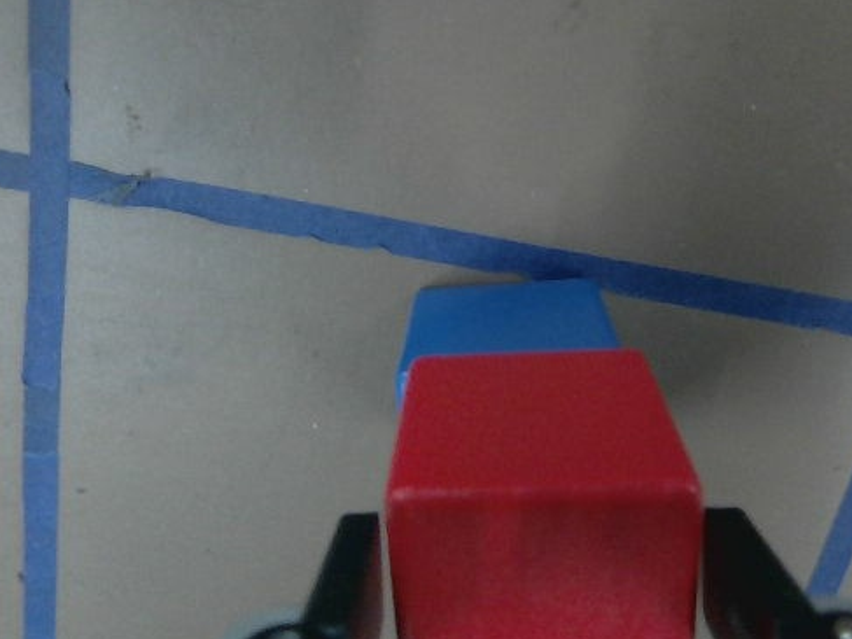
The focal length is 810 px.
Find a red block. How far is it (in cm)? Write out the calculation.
Pixel: (543, 494)
Opposite edges: (387, 513), (700, 513)
Apparent size = 700 - 387 = 313 px
Actual size ≈ 4.8 cm
Distance = focal length * actual size / apparent size = 810 * 4.8 / 313 = 12.4 cm
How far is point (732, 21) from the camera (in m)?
0.197
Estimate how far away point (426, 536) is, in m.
0.126
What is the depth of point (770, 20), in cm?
19.7
